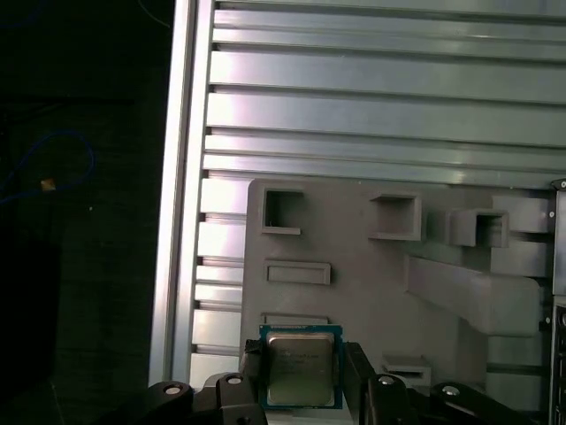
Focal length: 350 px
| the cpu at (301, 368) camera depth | 14.5 centimetres |
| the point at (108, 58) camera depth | 120.2 centimetres |
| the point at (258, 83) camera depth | 32.3 centimetres |
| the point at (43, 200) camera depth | 118.2 centimetres |
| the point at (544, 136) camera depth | 31.5 centimetres |
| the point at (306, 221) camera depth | 31.0 centimetres |
